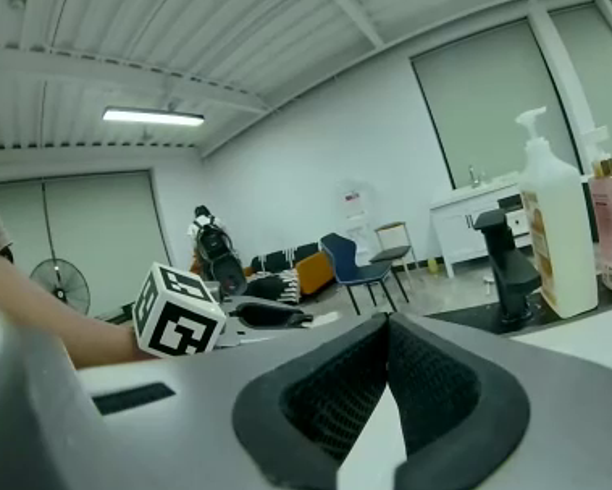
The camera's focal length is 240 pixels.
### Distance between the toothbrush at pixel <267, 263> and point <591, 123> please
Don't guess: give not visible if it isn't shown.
not visible

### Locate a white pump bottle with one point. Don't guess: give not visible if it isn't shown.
<557, 227>

